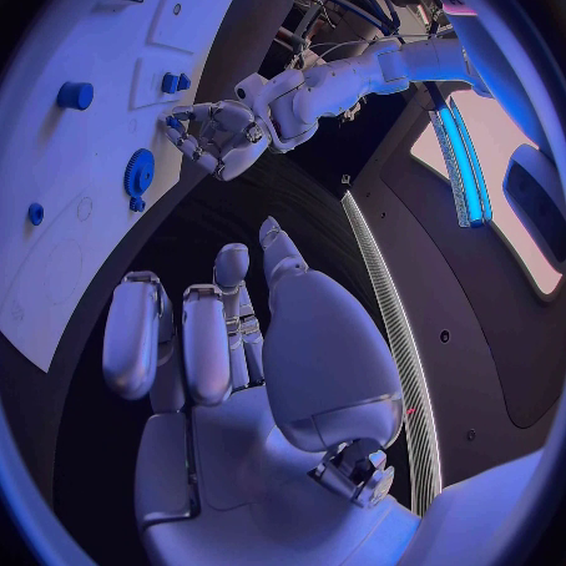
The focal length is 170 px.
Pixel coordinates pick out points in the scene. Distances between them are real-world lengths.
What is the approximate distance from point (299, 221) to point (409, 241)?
124.7 centimetres

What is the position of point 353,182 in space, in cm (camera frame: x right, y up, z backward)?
(132.9, 150.8, -279.4)

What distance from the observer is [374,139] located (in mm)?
2311

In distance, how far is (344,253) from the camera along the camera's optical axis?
184.2 centimetres

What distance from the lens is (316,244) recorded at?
1523 mm

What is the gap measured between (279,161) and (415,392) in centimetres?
262.1

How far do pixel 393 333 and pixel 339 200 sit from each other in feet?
7.492

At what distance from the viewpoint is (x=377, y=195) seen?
7.125ft

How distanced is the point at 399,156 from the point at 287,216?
200.5 centimetres

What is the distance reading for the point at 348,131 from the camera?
2.289 metres

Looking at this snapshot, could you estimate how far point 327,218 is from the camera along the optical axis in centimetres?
204.2

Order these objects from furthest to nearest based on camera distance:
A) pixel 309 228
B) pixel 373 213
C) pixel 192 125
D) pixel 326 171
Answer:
pixel 326 171, pixel 373 213, pixel 309 228, pixel 192 125

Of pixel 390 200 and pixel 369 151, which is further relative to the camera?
pixel 369 151

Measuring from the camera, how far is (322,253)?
151.6 centimetres

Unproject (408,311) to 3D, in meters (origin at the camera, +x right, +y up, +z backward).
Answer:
(1.240, -0.217, -1.387)

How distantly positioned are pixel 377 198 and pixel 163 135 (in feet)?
8.721

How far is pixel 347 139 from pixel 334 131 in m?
0.246

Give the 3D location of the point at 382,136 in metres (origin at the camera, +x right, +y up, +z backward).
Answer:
(1.783, 2.091, -2.270)

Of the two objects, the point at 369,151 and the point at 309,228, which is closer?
the point at 309,228

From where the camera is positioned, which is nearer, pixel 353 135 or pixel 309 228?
pixel 309 228

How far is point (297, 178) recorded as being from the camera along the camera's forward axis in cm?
214.0

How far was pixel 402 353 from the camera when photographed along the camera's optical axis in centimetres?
131.3

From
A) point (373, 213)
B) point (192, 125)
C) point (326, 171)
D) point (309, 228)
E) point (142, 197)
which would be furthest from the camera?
point (326, 171)
